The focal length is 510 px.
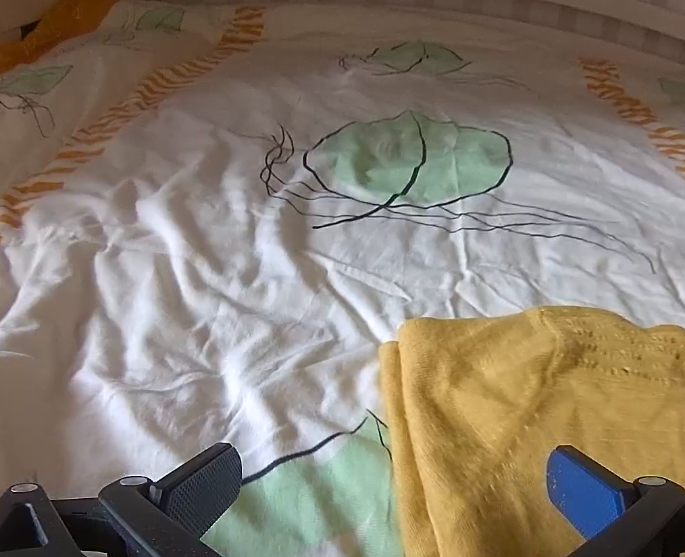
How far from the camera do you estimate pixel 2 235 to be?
1.267 ft

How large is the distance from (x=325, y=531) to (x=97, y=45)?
887mm

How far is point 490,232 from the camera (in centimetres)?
40.2

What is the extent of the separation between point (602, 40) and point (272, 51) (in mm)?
791

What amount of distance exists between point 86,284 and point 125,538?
29.1 cm

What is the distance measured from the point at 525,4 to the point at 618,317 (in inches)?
43.10

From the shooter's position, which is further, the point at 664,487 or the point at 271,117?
the point at 271,117

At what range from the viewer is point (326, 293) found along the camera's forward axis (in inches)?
12.96

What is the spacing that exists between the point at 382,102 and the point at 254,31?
1.799 ft

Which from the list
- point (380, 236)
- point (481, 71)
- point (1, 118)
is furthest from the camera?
point (481, 71)

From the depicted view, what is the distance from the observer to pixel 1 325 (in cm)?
26.8

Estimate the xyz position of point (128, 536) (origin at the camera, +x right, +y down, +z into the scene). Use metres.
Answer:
(-0.039, 0.043, 0.074)

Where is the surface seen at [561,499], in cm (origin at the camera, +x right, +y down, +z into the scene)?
(5.4, 5.5, 10.8)

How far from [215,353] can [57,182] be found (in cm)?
34.1

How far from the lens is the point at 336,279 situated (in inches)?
13.56

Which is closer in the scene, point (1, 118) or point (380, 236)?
point (380, 236)

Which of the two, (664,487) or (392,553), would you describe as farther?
(392,553)

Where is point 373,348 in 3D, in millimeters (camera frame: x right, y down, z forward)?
(18, 40, 285)

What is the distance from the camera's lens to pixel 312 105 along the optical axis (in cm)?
67.5

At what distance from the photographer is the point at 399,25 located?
1.055 m

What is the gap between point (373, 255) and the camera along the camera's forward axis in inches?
14.64

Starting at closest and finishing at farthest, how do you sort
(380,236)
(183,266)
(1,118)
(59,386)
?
(59,386)
(183,266)
(380,236)
(1,118)

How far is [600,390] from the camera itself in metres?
0.210
